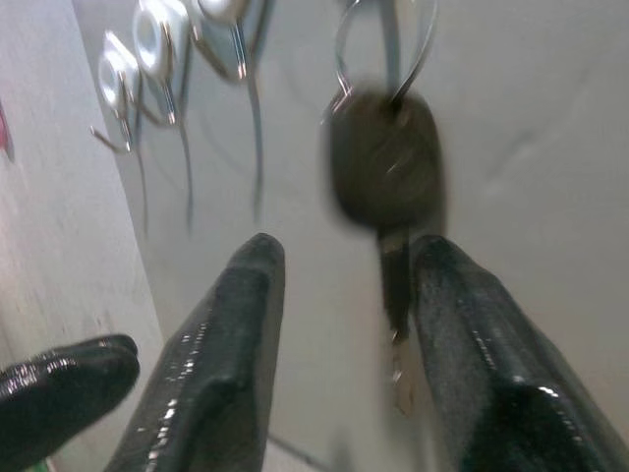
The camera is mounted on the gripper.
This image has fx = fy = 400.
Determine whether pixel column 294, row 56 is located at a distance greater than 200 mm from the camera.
no
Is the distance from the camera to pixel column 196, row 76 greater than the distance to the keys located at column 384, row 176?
yes
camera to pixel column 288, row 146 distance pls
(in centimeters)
13.9 cm
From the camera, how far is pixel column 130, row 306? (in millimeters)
329 mm
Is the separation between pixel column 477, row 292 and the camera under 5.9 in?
yes
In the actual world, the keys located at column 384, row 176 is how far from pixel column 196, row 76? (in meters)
0.109 m
